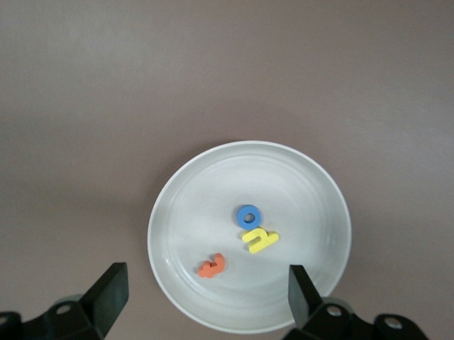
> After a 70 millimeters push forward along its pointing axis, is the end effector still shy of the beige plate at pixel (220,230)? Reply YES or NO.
YES.
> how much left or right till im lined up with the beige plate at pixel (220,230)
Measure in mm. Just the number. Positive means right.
+3
